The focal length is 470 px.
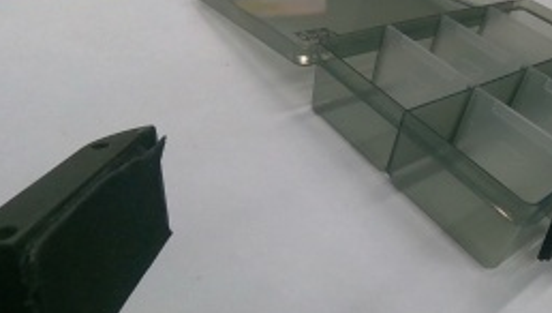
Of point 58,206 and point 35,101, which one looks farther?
point 35,101

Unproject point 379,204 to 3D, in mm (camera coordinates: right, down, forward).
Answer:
(48, 22, 209)

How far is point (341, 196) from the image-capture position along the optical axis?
21.1 centimetres

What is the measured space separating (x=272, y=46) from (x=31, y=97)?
124 mm

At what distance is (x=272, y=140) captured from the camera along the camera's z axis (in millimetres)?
235

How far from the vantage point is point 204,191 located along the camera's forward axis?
0.682ft

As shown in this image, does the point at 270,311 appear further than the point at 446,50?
No

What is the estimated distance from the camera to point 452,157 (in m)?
0.175

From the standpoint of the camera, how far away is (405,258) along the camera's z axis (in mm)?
188

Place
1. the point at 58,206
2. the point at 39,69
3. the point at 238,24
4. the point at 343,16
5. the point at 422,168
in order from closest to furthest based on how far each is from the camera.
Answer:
the point at 58,206 → the point at 422,168 → the point at 39,69 → the point at 238,24 → the point at 343,16

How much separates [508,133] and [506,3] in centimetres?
14.9

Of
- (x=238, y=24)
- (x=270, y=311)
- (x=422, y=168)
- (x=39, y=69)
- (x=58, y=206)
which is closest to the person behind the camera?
(x=58, y=206)

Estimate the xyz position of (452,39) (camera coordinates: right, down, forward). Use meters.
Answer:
(0.108, -0.072, 0.271)

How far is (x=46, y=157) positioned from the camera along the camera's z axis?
0.708 ft

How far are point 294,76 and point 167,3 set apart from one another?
118 mm

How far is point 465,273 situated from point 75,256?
0.523 ft

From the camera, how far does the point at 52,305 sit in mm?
66

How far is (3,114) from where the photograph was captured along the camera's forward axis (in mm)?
233

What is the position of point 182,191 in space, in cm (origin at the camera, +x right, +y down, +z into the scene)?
(-3.9, 1.5, 20.7)

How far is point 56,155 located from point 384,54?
169 millimetres

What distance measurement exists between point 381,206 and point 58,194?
15.9 cm

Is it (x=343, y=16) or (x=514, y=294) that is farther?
(x=343, y=16)

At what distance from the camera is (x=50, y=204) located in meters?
0.068
